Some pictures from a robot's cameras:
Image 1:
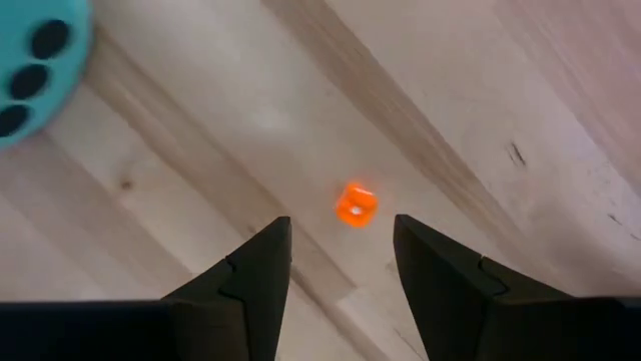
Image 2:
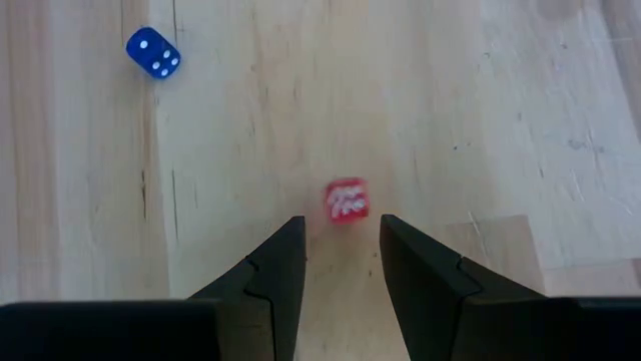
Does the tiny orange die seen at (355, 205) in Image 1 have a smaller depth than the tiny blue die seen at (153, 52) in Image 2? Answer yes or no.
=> no
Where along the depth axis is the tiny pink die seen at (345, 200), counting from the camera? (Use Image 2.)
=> 12.3 centimeters
